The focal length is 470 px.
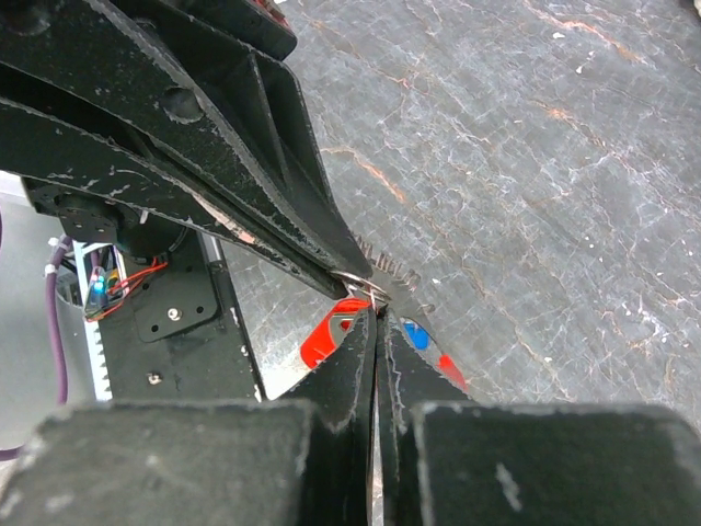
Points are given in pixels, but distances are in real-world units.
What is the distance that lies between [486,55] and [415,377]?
0.456m

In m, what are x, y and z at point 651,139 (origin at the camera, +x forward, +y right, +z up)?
(0.402, 0.268, 0.110)

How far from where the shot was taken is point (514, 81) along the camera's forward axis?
0.447 meters

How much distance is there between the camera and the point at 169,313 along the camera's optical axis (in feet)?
1.314

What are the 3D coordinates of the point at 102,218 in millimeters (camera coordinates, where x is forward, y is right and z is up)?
(322, -163, 29)

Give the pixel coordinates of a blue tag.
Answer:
(416, 334)

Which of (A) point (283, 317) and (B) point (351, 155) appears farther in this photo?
(B) point (351, 155)

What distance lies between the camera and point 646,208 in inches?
15.00

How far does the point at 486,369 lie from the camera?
0.356 metres

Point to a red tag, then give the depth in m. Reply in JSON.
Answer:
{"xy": [323, 335], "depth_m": 0.169}

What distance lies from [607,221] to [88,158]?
38.5cm

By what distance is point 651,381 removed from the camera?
33.3cm

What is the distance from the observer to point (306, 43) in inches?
19.84

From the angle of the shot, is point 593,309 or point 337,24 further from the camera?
point 337,24

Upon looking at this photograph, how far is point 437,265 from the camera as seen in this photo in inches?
15.45

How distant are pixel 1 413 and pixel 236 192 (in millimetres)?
399

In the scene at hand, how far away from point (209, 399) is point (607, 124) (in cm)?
41.8

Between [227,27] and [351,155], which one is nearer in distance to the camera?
[227,27]

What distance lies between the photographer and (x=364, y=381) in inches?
3.54
